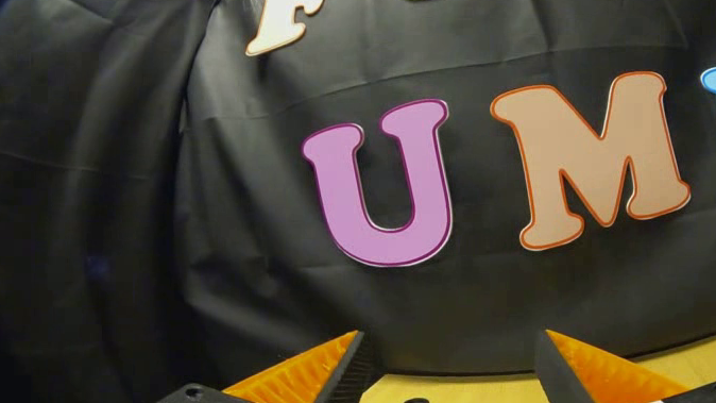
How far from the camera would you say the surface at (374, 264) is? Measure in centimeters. Roughly 60.0 centimeters from the viewpoint.
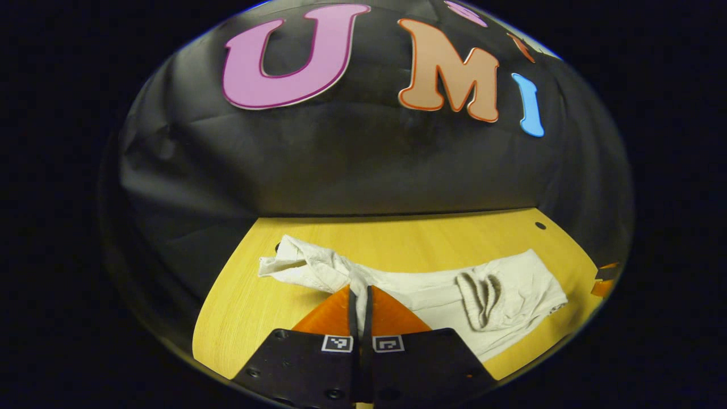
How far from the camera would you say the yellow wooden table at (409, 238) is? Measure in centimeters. Roughly 41.3 centimeters from the viewpoint.
